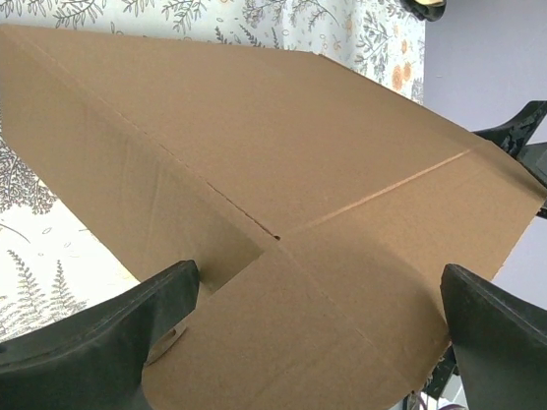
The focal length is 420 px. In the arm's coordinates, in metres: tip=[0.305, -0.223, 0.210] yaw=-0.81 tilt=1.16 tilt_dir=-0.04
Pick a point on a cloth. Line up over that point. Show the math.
Cloth: at (5, 255)
Where the gripper would land: (321, 267)
Offset right in the picture ≈ -0.019 m
Offset up in the picture ≈ -0.021 m (as if seen from straight overhead; perspective puts the point's pixel above the landing spot)
Picture right, in the arm's axes = (cos(yaw), sin(yaw)) = (cos(-0.81), sin(-0.81)) = (0.689, -0.724)
Picture up, in the arm's axes = (-sin(yaw), cos(yaw)) = (0.724, 0.689)
Move = offset right · picture right + offset up · picture up = -0.019 · (0.689, -0.724) + (-0.021) · (0.724, 0.689) = (-0.028, -0.001) m
Goal = tip + move = (0.305, -0.223) + (-0.028, -0.001) = (0.277, -0.224) m
Distance to move = √((-0.028)² + (-0.001)²) = 0.028 m
Already lined up (within 0.02 m)? 0.028 ≥ 0.02, so no
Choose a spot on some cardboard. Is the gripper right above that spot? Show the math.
Cardboard: at (234, 158)
Where the gripper would land: (321, 267)
Offset right in the picture ≈ 0.000 m
Offset up in the picture ≈ 0.037 m
Picture right, in the arm's axes = (cos(yaw), sin(yaw)) = (cos(-0.81), sin(-0.81)) = (0.689, -0.724)
Picture up, in the arm's axes = (-sin(yaw), cos(yaw)) = (0.724, 0.689)
Move = offset right · picture right + offset up · picture up = 0.000 · (0.689, -0.724) + 0.037 · (0.724, 0.689) = (0.027, 0.025) m
Goal = tip + move = (0.305, -0.223) + (0.027, 0.025) = (0.332, -0.198) m
Distance to move = √(0.027² + 0.025²) = 0.037 m
Lined up (within 0.02 m)? 0.037 ≥ 0.02, so no
